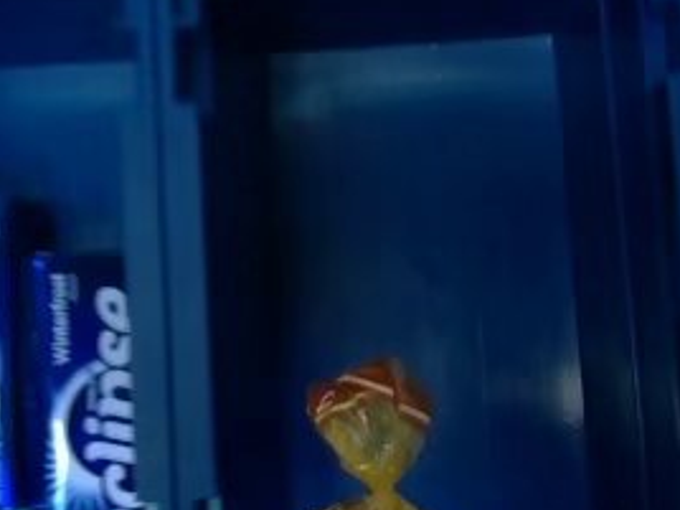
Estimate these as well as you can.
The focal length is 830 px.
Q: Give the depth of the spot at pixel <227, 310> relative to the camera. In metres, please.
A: Around 0.165 metres
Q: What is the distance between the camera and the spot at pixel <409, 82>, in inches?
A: Around 9.1 inches
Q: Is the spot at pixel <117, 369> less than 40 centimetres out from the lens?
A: Yes
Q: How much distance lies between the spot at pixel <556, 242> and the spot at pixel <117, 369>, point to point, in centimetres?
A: Around 11.8 centimetres
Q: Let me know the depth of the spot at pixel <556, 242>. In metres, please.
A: Around 0.225 metres
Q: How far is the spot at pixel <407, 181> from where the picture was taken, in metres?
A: Around 0.228 metres
